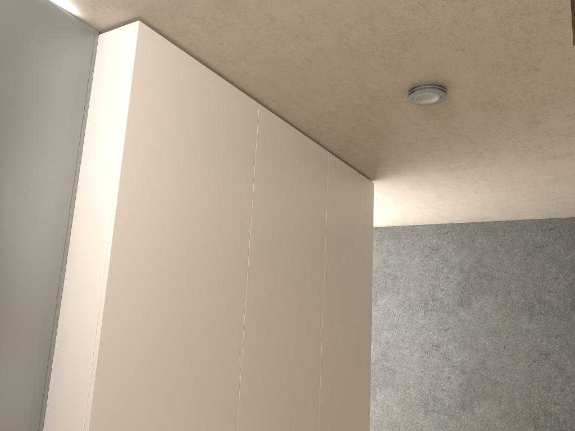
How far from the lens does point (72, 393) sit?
1.63 meters

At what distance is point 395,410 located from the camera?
519cm

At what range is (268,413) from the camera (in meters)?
2.43

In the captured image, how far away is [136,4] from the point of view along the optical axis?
1.78 m

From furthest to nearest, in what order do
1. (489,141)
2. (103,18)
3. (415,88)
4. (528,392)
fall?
(528,392) > (489,141) > (415,88) > (103,18)

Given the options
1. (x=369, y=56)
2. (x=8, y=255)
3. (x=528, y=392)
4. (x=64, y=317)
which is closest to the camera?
(x=8, y=255)

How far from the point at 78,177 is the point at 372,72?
1288 mm

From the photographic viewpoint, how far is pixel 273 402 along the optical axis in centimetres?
247

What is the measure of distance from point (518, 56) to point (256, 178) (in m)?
1.26

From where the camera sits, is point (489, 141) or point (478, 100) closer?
point (478, 100)

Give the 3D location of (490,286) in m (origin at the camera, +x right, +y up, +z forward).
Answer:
(2.02, -0.71, 4.96)

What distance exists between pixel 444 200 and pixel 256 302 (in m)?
2.51

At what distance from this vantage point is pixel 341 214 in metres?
3.29

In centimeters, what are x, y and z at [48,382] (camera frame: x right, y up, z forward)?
(-81, -57, 169)

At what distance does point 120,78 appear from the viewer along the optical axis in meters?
1.84

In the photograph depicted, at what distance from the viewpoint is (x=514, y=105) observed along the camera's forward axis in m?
2.42

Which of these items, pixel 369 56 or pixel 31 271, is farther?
pixel 369 56

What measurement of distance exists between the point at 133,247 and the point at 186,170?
42 centimetres

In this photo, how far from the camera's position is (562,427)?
442 cm

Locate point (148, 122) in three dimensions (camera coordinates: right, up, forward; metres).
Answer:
(-0.52, 0.35, 1.86)

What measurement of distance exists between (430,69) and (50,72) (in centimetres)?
149

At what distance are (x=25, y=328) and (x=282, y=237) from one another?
4.38 ft

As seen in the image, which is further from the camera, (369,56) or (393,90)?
(393,90)
